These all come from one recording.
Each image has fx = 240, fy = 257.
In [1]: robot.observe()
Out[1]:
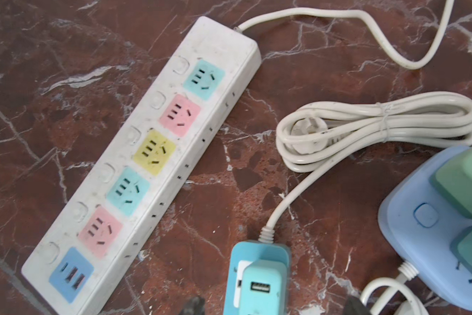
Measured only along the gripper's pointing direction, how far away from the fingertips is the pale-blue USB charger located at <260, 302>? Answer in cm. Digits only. 4
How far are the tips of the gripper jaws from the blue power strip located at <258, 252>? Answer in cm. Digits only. 11
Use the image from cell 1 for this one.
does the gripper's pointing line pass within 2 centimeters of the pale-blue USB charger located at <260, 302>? No.
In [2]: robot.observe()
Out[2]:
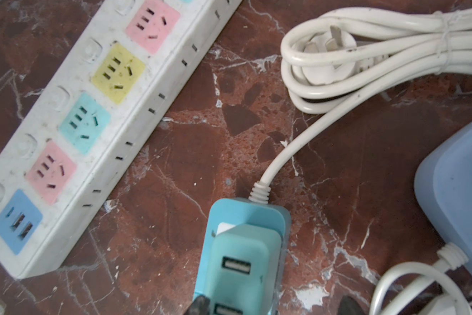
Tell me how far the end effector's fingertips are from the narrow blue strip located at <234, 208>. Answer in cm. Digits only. 7
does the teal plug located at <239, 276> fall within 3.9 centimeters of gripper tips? Yes.
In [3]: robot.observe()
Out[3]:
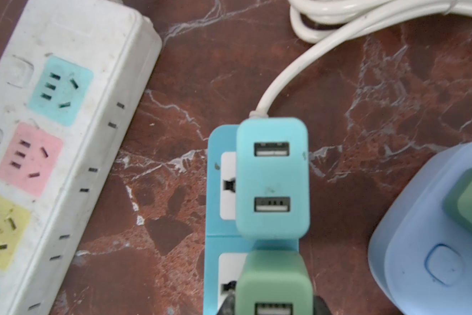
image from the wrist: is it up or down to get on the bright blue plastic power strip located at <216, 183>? up
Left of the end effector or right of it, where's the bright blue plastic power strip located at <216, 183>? left
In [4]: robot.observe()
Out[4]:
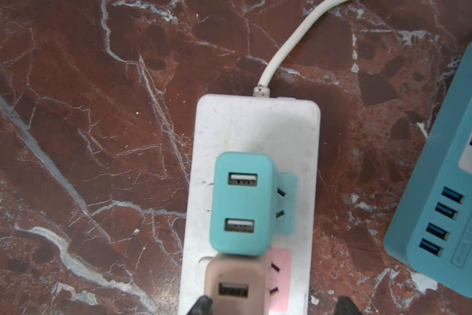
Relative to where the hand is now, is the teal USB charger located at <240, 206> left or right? left
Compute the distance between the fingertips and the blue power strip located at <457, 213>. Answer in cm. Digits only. 12
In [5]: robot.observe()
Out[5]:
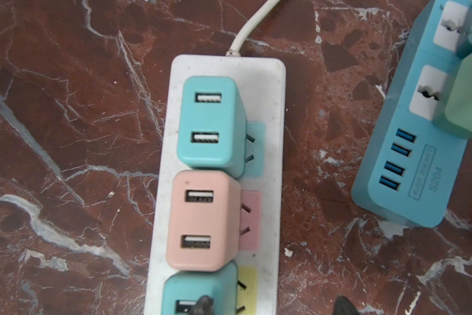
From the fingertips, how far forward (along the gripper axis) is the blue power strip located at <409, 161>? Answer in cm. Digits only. 8
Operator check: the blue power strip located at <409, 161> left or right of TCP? right
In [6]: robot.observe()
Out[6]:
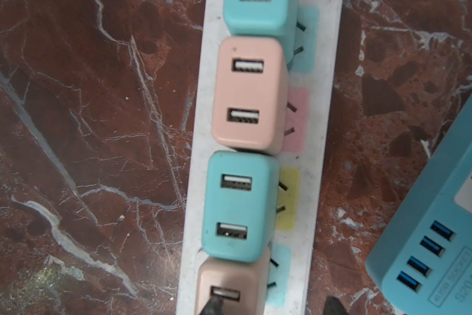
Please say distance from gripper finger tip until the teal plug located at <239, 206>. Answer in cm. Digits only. 4
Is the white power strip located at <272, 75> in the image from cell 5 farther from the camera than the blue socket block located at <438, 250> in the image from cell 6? Yes.
